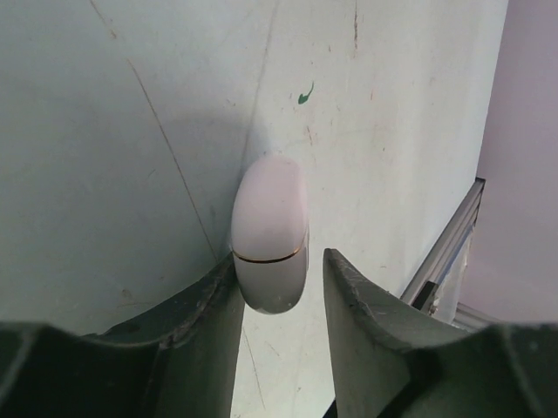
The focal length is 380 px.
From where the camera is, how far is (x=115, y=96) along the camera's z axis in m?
0.095

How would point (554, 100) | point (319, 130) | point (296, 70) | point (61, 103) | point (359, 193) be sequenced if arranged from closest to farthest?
point (61, 103), point (296, 70), point (319, 130), point (359, 193), point (554, 100)

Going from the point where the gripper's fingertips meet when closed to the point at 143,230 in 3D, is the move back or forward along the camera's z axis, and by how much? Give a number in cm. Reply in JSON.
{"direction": "back", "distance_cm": 3.6}

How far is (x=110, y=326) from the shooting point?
11.3 centimetres

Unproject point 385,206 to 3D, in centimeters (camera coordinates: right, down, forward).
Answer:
(7.7, -0.2, 27.0)

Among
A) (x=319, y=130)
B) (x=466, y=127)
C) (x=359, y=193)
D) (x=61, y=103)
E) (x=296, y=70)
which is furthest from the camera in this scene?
(x=466, y=127)

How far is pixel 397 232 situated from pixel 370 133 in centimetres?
12.0

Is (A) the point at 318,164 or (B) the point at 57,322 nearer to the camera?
(B) the point at 57,322

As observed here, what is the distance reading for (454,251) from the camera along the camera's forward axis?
1.707 ft

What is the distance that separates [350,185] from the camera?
0.215 metres

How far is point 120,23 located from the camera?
0.298ft

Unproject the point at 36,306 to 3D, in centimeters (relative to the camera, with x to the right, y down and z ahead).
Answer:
(-6.1, 2.5, 9.4)

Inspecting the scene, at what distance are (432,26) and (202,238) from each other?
0.705 ft

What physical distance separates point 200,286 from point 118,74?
0.193ft

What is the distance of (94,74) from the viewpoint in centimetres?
9.0

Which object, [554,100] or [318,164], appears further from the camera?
[554,100]

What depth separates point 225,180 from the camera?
13.4 centimetres

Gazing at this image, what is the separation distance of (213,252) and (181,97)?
5.7 centimetres

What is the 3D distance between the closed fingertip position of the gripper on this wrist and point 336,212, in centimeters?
7.1

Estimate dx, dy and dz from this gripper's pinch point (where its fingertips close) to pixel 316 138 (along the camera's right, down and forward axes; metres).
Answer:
(0.018, -0.051, 0.024)

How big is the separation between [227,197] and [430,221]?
0.301 m

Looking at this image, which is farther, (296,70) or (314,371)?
(314,371)

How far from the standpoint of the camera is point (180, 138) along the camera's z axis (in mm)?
114

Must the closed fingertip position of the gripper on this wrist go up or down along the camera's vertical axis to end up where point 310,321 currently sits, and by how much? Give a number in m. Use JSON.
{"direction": "down", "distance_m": 0.050}

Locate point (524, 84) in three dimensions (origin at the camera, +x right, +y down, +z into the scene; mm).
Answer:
(306, -155, 460)

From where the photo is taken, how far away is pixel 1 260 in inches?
3.35

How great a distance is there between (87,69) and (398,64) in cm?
18.2
